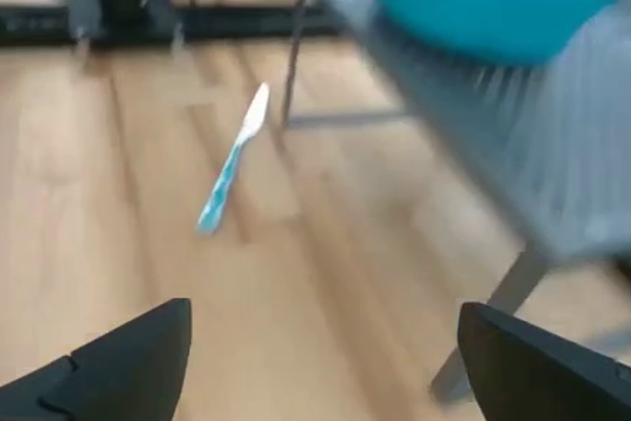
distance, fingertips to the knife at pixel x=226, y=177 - 32.5cm.
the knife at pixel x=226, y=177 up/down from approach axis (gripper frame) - 4.1cm down.
